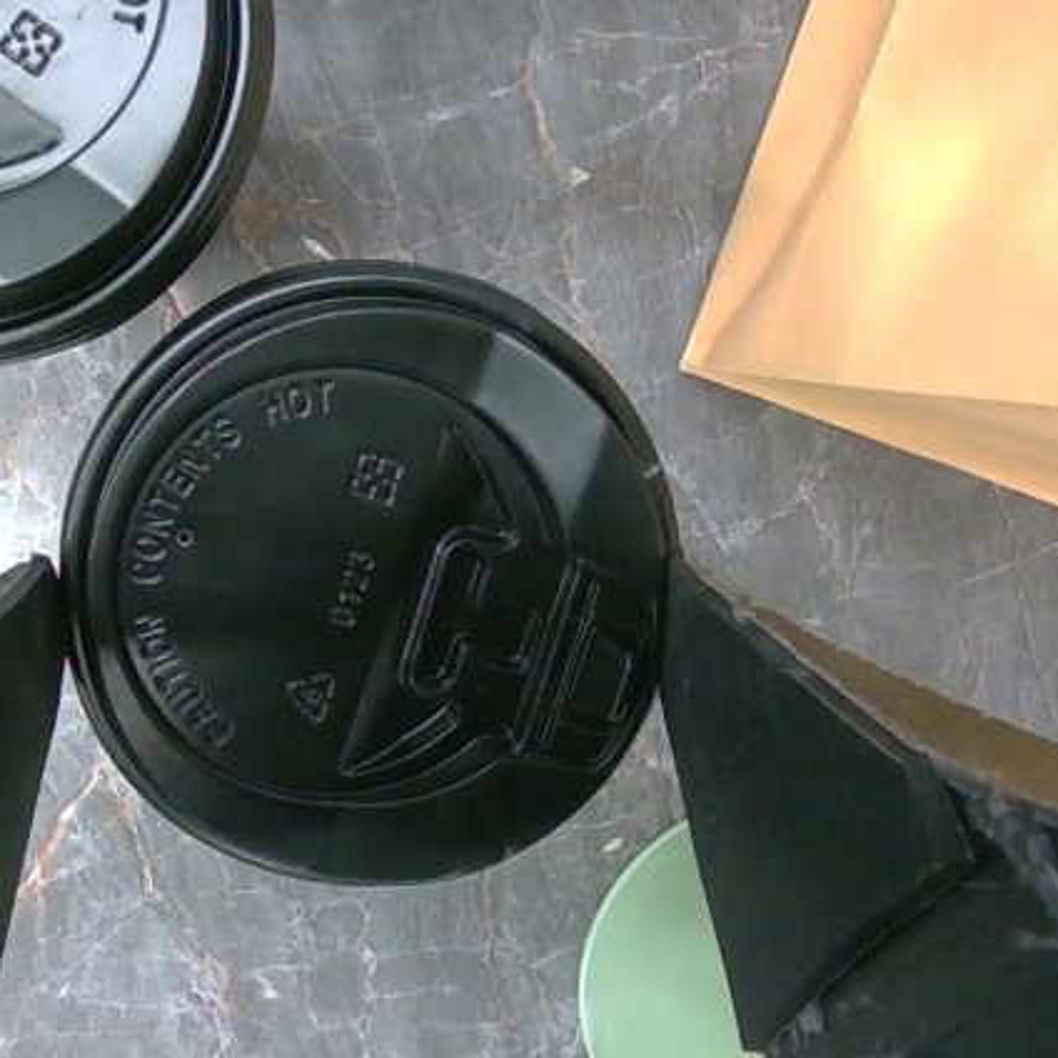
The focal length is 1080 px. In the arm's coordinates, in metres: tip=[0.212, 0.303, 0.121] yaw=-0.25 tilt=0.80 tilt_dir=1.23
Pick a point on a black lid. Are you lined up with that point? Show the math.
Black lid: pixel (365, 547)
Where the gripper would land if lowered vertically: (360, 583)
Error right in the image ≈ 0.000 m
Error up in the image ≈ 0.006 m
Image right, in the arm's axes = (cos(yaw), sin(yaw)) = (cos(-0.25), sin(-0.25)) = (0.969, -0.247)
Image up, in the arm's axes = (-sin(yaw), cos(yaw)) = (0.247, 0.969)
Move = error right × image right + error up × image up = 0.000 × (0.969, -0.247) + 0.006 × (0.247, 0.969) = (0.001, 0.006) m
New position = tip + move = (0.212, 0.303) + (0.001, 0.006) = (0.213, 0.309) m
Length of the move = √(0.001² + 0.006²) = 0.006 m
Lined up (within 0.02 m)? 0.006 < 0.02, so yes
